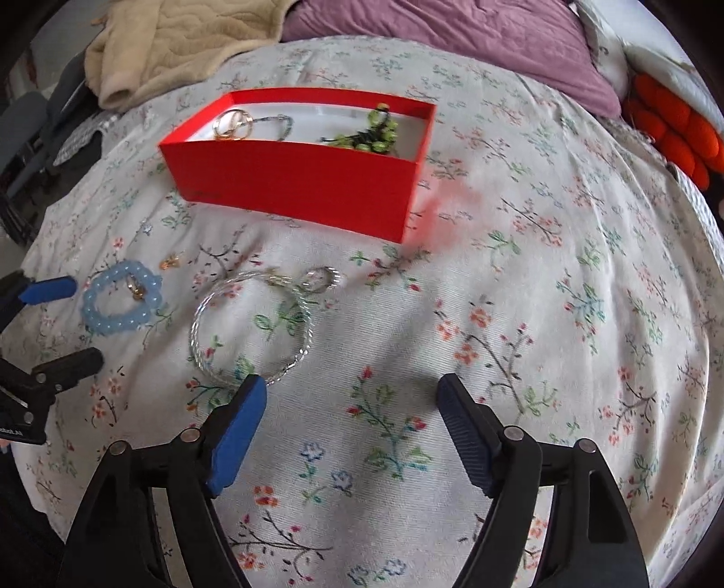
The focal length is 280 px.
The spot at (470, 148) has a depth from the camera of 0.204m.
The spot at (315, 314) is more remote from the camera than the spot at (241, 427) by 0.052m.
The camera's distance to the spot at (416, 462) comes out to 0.100m.
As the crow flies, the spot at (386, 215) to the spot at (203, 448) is 0.134m.
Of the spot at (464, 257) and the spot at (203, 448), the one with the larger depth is the spot at (464, 257).
